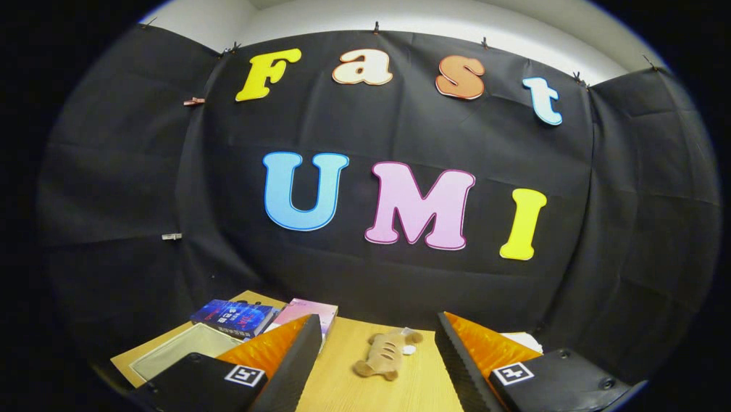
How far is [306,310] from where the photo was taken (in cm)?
65.5

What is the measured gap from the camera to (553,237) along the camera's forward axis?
0.708 m

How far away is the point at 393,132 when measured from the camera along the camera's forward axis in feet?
2.621

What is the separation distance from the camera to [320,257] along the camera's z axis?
858 millimetres

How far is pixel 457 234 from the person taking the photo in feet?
2.533

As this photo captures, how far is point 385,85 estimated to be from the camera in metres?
0.800

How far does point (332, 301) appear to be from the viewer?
2.814 ft

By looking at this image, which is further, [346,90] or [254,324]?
[346,90]

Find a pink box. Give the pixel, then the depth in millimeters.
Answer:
(300, 306), 675 millimeters

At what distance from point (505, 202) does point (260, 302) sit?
1023mm

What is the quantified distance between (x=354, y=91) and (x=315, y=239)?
662 millimetres

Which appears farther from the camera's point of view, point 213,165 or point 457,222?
point 213,165

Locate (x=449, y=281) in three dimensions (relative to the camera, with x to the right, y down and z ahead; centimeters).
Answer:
(30.1, 30.8, 77.8)

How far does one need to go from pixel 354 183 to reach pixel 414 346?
0.641 m

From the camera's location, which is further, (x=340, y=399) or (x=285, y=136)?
(x=285, y=136)

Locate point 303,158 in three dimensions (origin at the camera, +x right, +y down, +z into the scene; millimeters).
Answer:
(-234, -205, 856)

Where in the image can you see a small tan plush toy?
(384, 355)

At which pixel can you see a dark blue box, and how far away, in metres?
[235, 317], 0.580 metres

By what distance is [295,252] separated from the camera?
2.873ft

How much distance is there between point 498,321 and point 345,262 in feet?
2.240
